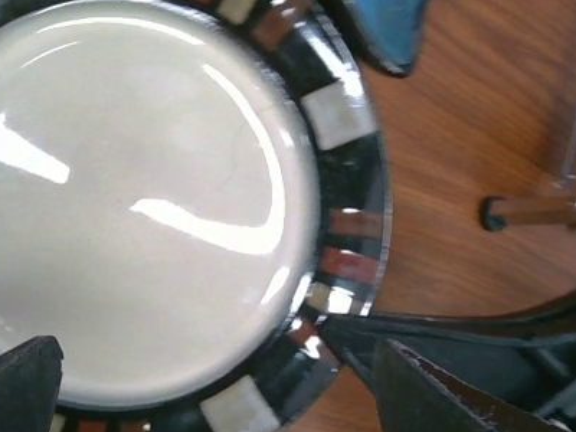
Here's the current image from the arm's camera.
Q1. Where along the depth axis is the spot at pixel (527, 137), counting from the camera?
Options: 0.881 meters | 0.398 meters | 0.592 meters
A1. 0.398 meters

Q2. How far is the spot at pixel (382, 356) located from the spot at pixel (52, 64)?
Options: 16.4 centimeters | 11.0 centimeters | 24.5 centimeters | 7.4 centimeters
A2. 16.4 centimeters

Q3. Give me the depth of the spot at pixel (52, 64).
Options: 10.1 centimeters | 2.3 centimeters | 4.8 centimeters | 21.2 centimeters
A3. 21.2 centimeters

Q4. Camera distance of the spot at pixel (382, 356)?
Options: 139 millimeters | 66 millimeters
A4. 139 millimeters

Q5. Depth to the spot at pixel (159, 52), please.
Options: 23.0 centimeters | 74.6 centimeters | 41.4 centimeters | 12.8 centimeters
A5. 23.0 centimeters

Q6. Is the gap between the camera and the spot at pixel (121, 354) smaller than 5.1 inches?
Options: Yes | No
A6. No

